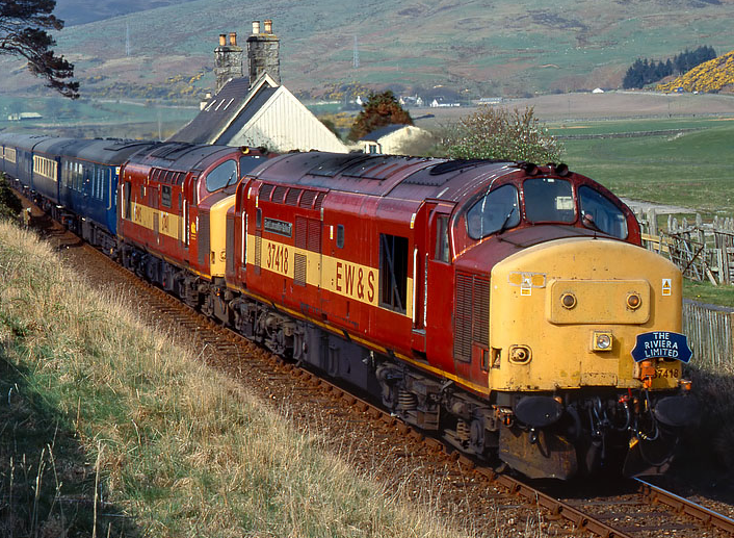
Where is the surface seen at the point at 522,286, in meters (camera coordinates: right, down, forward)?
(1.83, 0.21, 13.52)

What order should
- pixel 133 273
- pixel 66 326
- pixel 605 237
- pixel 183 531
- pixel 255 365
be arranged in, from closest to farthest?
pixel 183 531 → pixel 605 237 → pixel 66 326 → pixel 255 365 → pixel 133 273

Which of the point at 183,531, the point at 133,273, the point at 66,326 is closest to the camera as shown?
the point at 183,531

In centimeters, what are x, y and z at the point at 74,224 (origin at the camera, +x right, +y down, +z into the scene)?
(-1257, -192, 4897)

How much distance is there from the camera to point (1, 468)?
35.6 feet

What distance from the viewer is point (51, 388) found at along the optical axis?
14654 millimetres

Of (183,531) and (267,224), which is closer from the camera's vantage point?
(183,531)

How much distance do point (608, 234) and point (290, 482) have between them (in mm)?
5711

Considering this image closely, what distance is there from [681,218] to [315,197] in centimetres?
2333

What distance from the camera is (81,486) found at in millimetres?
11053

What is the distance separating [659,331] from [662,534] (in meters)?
2.45

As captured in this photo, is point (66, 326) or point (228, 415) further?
point (66, 326)

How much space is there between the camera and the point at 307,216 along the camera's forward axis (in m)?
20.3

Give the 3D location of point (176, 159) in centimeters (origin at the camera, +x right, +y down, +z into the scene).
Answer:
(-511, -293, 3050)

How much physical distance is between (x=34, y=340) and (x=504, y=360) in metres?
7.43

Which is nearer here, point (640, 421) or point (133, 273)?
point (640, 421)

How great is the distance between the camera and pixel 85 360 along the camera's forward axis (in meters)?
16.3

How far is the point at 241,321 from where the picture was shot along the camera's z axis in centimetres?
2506

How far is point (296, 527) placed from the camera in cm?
1007

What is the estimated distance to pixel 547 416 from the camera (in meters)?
13.6

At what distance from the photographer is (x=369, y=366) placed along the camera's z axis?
18.1 m

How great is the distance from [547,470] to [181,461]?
458 centimetres

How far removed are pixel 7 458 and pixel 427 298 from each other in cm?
620
